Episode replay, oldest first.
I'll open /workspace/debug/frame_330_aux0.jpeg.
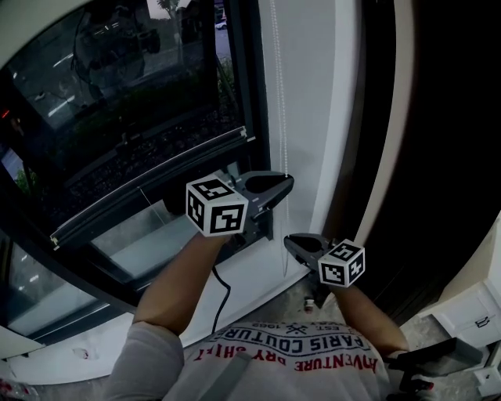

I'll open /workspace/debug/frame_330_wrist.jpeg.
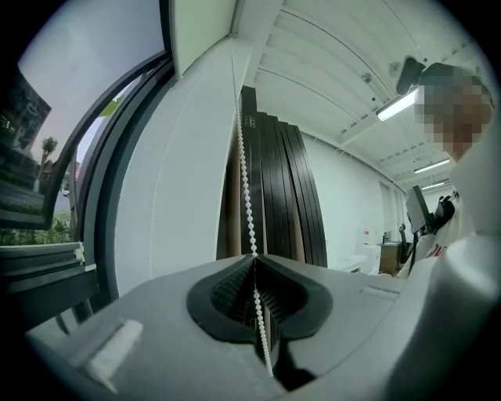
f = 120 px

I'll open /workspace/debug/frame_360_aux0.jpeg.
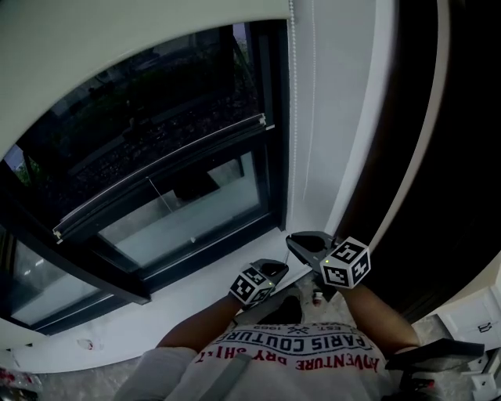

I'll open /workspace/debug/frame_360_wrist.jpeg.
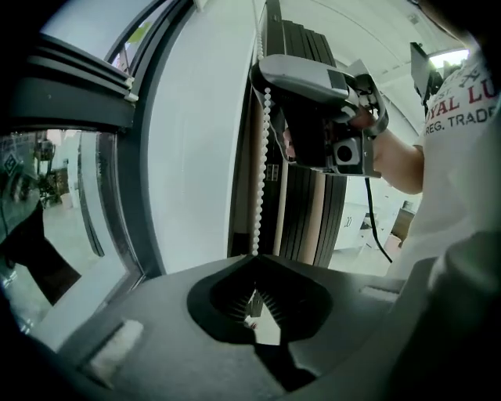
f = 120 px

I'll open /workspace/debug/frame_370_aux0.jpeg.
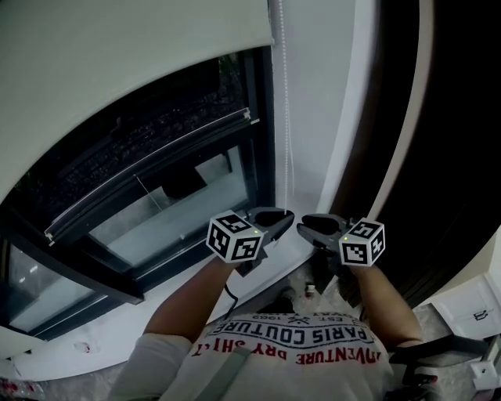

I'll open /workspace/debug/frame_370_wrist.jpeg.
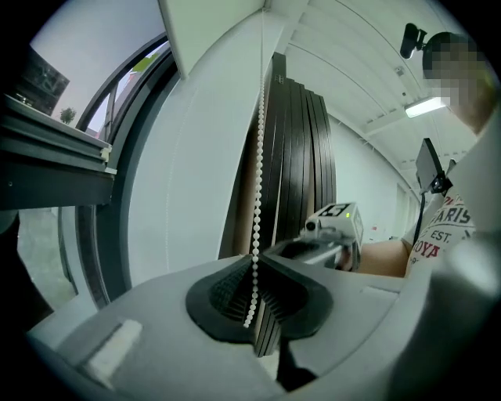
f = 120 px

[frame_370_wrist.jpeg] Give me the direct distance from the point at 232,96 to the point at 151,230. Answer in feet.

Best guess: 1.3 ft.

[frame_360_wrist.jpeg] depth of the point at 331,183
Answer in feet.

About 1.6 ft.

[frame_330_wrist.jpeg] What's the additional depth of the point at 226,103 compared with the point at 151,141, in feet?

0.2 ft behind.

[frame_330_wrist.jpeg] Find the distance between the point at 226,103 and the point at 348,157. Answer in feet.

Approximately 9.6 ft.

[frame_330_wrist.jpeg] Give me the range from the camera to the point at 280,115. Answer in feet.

Roughly 5.4 ft from the viewpoint.

